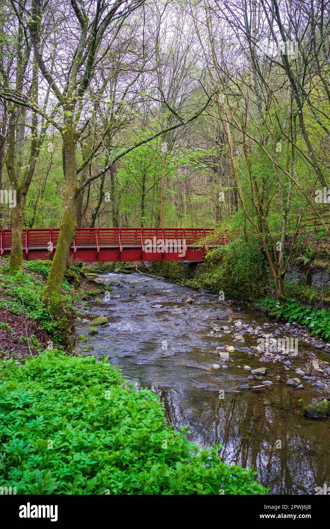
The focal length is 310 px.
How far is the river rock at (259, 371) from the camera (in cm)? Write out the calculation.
Edges: (251, 371), (266, 371)
Real size: about 33.7 cm
Size in pixels = 266 - 251 = 15 px
Distance from the camera = focal length * real size / size in pixels = 310 * 33.7 / 15 = 696.5 cm
